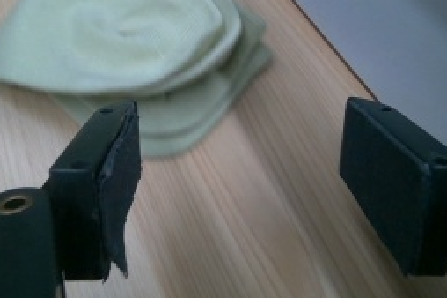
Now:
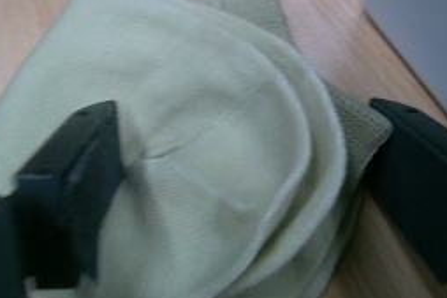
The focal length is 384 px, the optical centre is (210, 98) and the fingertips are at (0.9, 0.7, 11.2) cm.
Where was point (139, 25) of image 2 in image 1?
out of view
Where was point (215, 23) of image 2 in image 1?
out of view
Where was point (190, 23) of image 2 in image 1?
out of view
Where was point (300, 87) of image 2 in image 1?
[217, 1]
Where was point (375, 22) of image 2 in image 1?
out of view
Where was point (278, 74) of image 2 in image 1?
out of view
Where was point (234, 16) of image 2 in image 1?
out of view
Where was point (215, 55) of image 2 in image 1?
out of view
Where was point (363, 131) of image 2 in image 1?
[252, 24]
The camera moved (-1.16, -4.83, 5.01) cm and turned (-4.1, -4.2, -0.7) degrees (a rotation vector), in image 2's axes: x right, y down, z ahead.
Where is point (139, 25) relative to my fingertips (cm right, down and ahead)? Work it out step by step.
Match in image 1: out of view, so can't triangulate
Depth by eye ≈ 11.3 cm
Right of the camera = (x - centre x) * depth / focal length = (139 - 210) * 11.3 / 384 = -2.1 cm
Down from the camera = (y - centre y) * depth / focal length = (25 - 98) * 11.3 / 384 = -2.1 cm
From the fingertips = (right, down, depth) - fingertips = (-2.1, -2.1, 11.3) - (0.9, 0.7, 11.2) = (-3.0, -2.8, 0.1) cm
Between the fingers? no
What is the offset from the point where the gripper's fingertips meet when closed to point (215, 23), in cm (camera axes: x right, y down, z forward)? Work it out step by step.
Match in image 1: out of view, so can't triangulate
Depth by eye ≈ 10.8 cm
Right of the camera = (x - centre x) * depth / focal length = (215 - 210) * 10.8 / 384 = 0.1 cm
Down from the camera = (y - centre y) * depth / focal length = (23 - 98) * 10.8 / 384 = -2.1 cm
From the fingertips = (right, down, depth) - fingertips = (0.1, -2.1, 10.8) - (0.9, 0.7, 11.2) = (-0.8, -2.8, -0.4) cm
Between the fingers? no
